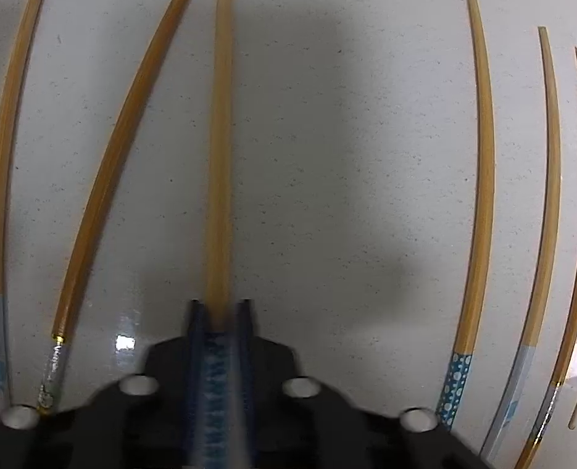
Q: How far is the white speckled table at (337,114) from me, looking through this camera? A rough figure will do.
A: 12 centimetres
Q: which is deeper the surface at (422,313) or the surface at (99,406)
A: The surface at (422,313)
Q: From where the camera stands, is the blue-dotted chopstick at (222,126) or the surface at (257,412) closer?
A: The surface at (257,412)
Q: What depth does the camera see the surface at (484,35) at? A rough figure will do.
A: 14 centimetres
